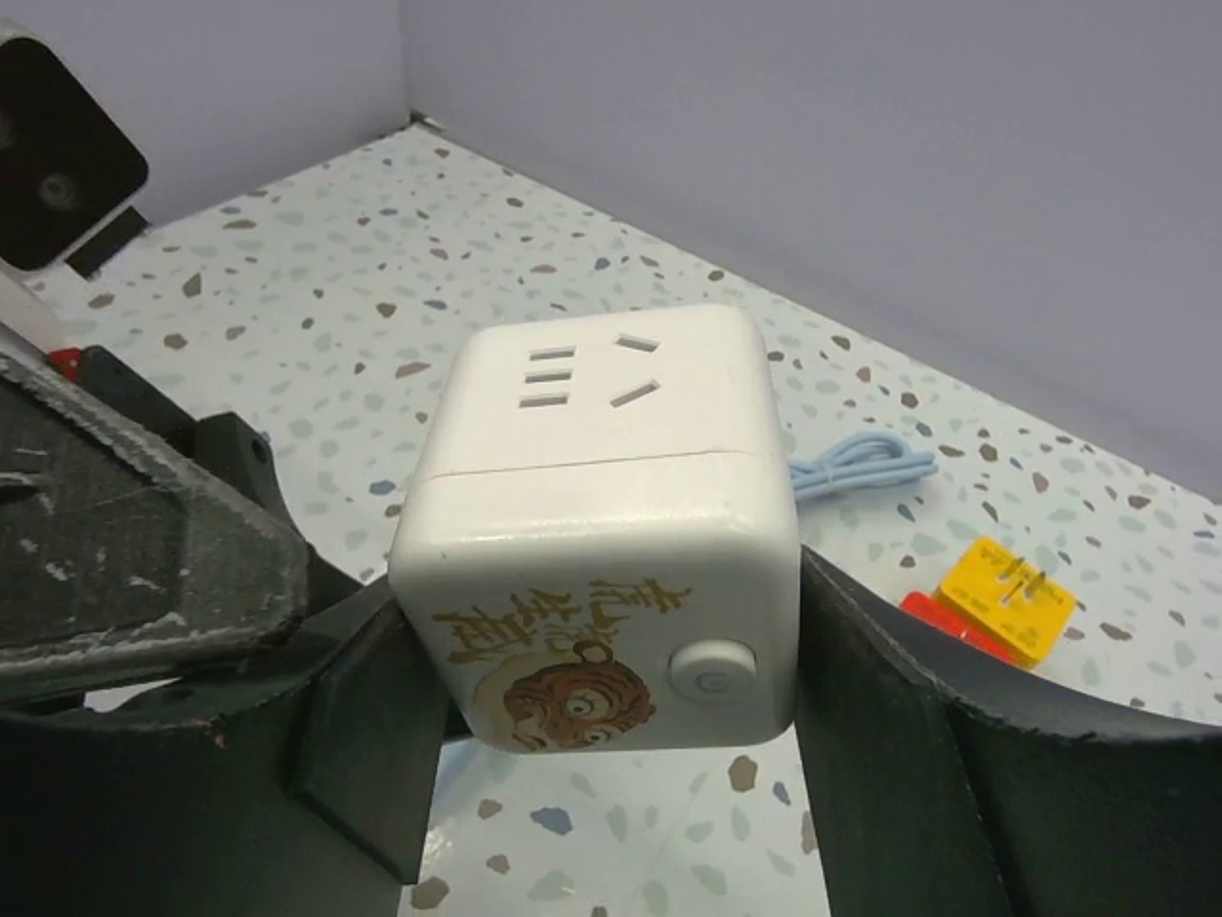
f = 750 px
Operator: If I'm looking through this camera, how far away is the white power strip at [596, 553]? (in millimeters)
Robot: 98
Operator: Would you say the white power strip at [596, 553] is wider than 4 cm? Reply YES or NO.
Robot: YES
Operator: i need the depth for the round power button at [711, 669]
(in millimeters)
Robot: 110
